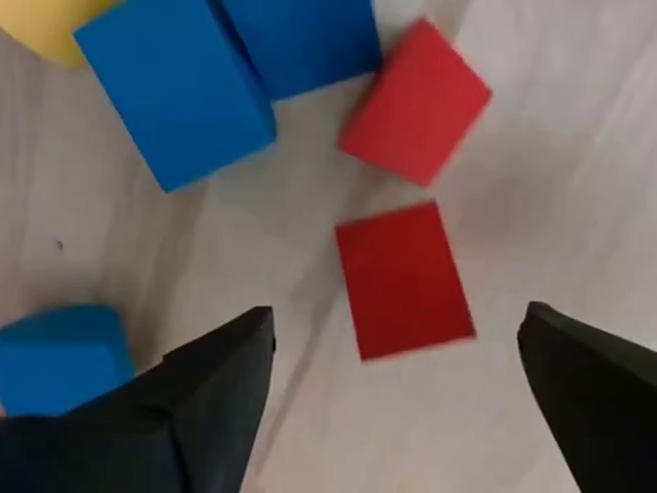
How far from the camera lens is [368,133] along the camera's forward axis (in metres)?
0.114

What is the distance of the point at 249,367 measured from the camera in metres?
0.087

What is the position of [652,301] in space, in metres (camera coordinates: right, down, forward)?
(0.106, 0.018, 0.138)

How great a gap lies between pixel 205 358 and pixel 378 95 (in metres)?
0.074

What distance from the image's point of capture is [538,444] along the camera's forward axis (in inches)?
6.31

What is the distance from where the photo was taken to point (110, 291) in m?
0.143

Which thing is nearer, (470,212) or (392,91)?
(392,91)

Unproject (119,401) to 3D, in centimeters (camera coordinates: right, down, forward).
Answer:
(-2.9, 2.1, 6.2)

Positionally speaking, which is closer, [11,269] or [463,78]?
[463,78]

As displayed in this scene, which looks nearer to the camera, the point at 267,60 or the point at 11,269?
the point at 267,60

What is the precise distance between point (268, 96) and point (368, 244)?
0.049 metres

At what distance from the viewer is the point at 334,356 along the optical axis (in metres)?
0.150

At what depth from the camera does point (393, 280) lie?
0.396 ft

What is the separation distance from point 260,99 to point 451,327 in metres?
0.074

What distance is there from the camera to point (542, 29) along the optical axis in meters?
0.112

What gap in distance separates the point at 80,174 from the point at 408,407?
129mm

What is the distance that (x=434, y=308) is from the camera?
114mm

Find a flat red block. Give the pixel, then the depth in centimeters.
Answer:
(404, 280), 12.0 centimeters
